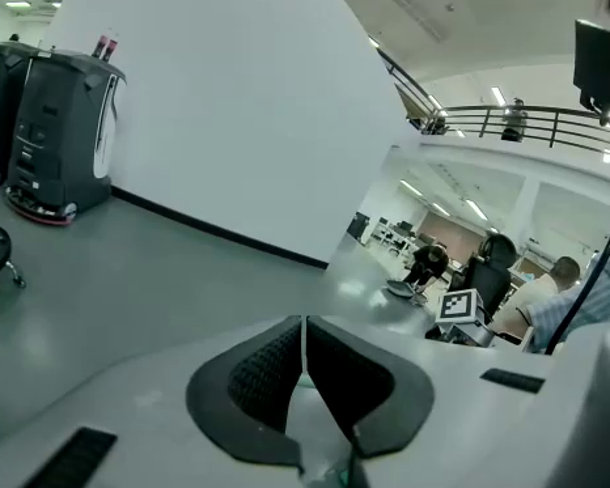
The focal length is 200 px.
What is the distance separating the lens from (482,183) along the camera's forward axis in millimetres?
3113

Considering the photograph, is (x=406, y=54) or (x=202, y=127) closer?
(x=202, y=127)

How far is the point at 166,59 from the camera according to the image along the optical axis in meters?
0.956

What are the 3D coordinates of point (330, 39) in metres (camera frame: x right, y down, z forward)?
(0.241, -1.753, 1.186)

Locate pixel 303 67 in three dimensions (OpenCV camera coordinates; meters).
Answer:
(-0.006, -1.464, 1.270)

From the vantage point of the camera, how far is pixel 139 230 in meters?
1.230

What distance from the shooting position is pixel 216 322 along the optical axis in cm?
100.3

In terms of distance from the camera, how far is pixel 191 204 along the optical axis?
5.208 feet

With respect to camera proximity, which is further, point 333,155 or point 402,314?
point 402,314

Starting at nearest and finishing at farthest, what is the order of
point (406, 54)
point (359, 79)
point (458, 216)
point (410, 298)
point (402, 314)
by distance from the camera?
point (359, 79), point (402, 314), point (410, 298), point (406, 54), point (458, 216)

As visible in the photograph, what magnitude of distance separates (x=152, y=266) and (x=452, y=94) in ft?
23.706

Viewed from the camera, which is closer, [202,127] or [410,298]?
[202,127]

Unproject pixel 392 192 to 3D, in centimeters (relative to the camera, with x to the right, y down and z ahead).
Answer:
(233.1, -132.4, 492.0)

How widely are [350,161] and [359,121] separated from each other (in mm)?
400

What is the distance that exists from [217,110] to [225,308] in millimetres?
1477

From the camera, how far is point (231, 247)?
1.742 m

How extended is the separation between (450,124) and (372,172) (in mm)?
3369

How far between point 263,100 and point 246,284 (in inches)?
57.99

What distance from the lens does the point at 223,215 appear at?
1712 millimetres

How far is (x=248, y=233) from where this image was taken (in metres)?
1.859

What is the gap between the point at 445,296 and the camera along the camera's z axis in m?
0.314

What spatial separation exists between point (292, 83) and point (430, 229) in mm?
7393

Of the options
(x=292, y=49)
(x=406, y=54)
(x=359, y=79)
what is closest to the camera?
(x=292, y=49)
